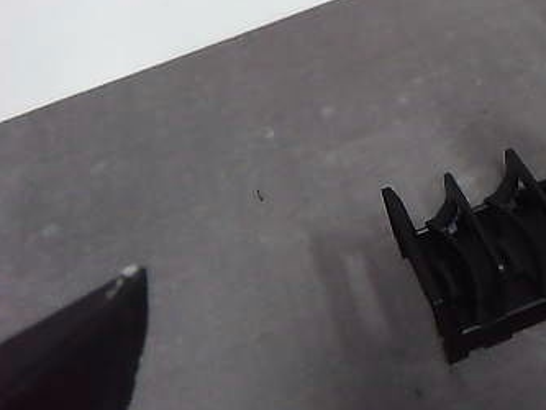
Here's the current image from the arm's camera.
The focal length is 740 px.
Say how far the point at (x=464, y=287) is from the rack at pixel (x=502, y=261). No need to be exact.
approximately 4cm
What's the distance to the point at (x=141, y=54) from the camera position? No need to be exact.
approximately 92cm
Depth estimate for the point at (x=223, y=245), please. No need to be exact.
approximately 70cm
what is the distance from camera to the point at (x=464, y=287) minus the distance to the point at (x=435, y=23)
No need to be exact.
approximately -25cm
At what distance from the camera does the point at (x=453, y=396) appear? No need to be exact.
approximately 54cm
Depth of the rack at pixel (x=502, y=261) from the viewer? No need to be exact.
approximately 57cm
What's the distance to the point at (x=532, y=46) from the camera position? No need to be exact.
approximately 74cm
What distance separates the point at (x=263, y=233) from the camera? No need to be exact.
approximately 69cm
